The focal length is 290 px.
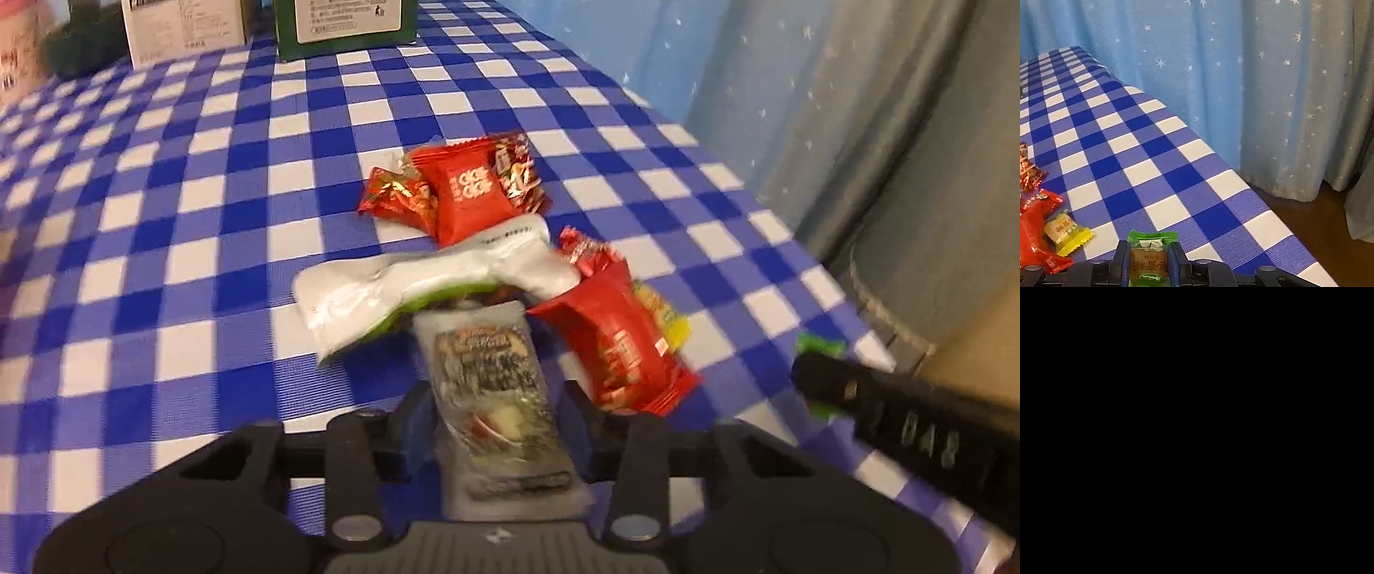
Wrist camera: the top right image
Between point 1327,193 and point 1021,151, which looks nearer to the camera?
point 1021,151

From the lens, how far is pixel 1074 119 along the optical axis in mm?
350

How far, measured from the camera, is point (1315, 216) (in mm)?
1149

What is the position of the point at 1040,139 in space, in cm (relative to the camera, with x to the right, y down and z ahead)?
(-18.8, -0.8, 32.1)

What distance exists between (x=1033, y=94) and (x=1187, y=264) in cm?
45.2

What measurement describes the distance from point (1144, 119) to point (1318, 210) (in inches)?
42.14

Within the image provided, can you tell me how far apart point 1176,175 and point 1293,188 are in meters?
1.017

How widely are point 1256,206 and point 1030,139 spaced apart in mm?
276

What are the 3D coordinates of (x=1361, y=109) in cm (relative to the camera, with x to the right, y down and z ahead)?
(62.8, -14.2, 98.4)

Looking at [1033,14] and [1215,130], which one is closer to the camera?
[1033,14]

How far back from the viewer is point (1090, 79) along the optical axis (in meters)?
0.444

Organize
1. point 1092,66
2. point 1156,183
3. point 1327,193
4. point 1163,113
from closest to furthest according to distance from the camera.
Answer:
point 1156,183 → point 1163,113 → point 1092,66 → point 1327,193

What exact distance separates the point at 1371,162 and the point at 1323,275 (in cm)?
101.3

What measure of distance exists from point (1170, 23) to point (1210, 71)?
0.690ft

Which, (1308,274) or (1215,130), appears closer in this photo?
(1308,274)

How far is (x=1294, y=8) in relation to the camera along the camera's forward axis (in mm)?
767

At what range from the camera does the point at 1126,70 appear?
0.807 meters

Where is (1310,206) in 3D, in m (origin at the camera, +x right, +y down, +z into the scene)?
(0.503, 0.258, 1.193)

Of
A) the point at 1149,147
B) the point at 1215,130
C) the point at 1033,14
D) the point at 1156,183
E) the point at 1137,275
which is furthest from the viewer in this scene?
the point at 1215,130

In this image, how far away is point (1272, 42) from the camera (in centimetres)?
83.6

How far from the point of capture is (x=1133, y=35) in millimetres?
763

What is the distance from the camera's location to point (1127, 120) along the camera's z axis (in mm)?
340

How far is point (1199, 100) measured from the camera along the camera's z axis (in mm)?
926
